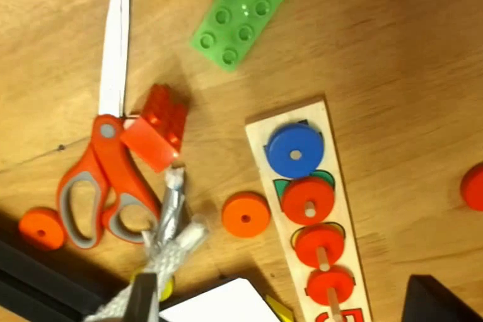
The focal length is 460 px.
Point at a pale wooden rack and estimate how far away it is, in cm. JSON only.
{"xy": [256, 137], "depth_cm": 32.1}
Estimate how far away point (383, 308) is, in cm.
40.8
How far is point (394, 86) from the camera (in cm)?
30.1
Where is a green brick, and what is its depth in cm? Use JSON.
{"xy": [232, 31], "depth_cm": 27.1}
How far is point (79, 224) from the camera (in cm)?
37.5
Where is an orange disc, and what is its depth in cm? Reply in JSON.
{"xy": [259, 217], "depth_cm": 34.9}
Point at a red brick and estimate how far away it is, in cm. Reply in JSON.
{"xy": [153, 145], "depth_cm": 26.6}
